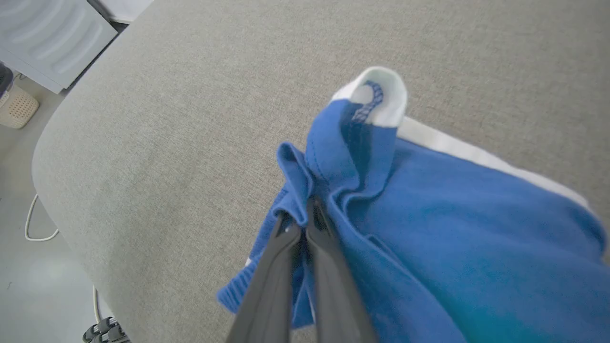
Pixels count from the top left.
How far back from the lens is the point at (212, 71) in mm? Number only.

250

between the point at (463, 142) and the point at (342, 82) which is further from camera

point at (342, 82)

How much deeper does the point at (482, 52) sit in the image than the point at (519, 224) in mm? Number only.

60

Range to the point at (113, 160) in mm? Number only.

247

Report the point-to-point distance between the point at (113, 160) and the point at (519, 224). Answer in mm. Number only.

342

